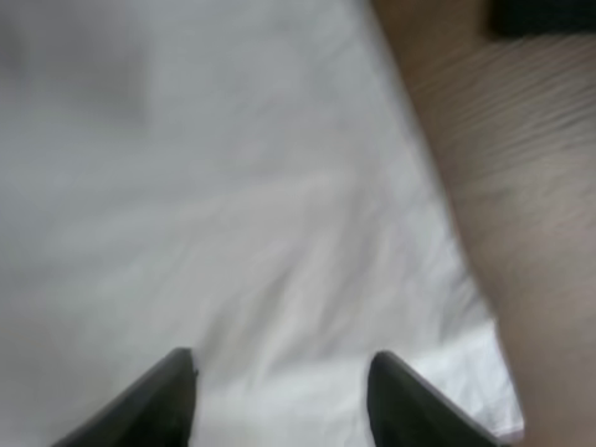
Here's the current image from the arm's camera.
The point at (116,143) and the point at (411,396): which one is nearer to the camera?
Looks like the point at (411,396).

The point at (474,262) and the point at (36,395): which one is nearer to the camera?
Looks like the point at (474,262).

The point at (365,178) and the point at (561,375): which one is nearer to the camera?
Looks like the point at (365,178).

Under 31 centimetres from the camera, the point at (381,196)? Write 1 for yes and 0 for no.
1

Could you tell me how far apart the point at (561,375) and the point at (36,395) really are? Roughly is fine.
They're about 34 centimetres apart.

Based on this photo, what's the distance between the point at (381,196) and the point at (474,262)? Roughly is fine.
6 centimetres

